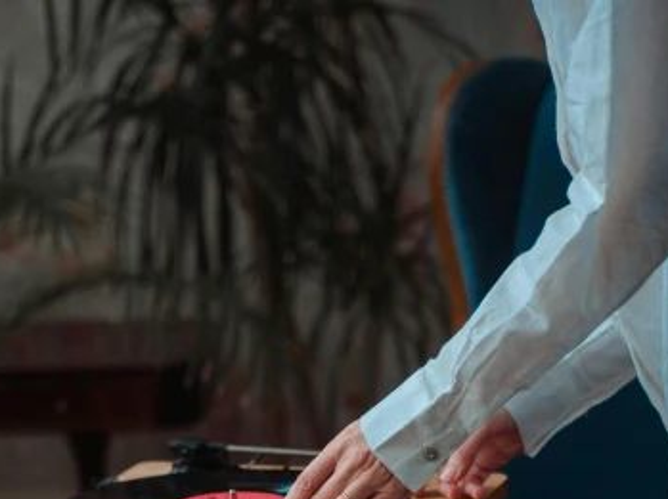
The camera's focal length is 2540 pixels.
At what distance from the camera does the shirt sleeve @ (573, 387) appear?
Somewhere near 2.34 metres.
